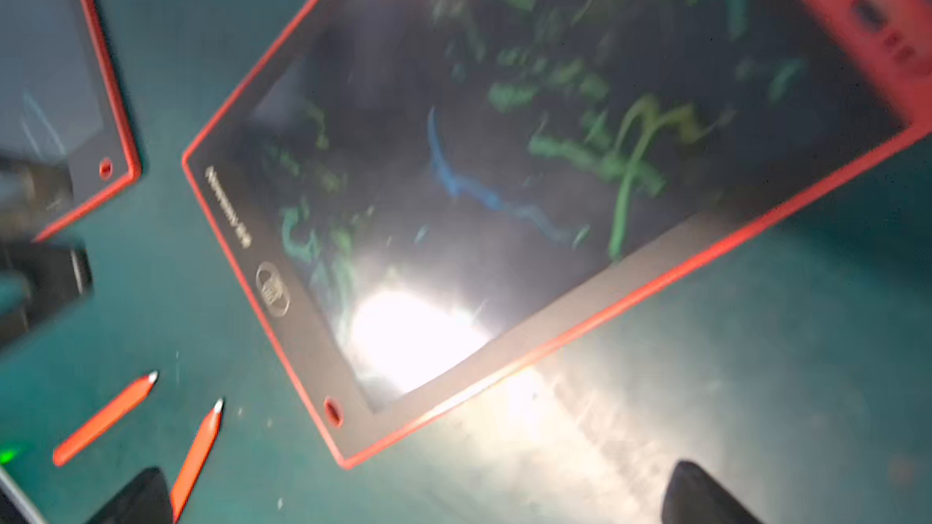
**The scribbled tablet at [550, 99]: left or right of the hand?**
For the scribbled tablet at [550, 99], it's right.

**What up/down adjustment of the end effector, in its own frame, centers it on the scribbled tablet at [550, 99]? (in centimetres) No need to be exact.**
Shift 4 cm up.

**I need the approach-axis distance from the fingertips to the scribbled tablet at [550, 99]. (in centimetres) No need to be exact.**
The scribbled tablet at [550, 99]: 10 cm.

